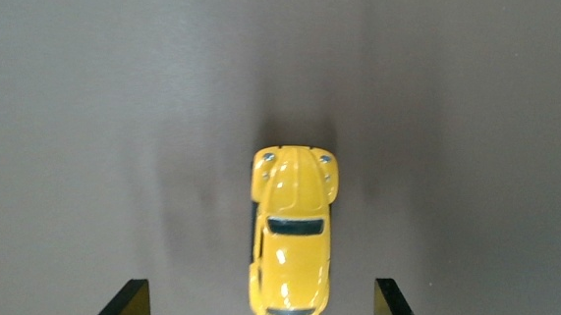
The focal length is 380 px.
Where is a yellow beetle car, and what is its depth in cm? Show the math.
Pixel: (294, 177)
Edge pixels: (251, 238), (329, 239)
Span in pixels = sqrt((329 - 251)^2 + (239 - 238)^2) = 78 px
Physical span: about 4.1 cm
Distance = focal length * physical span / span in pixels = 380 * 4.1 / 78 = 20.0 cm
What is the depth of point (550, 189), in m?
0.240
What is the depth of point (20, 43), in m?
0.208
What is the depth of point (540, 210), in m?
0.241
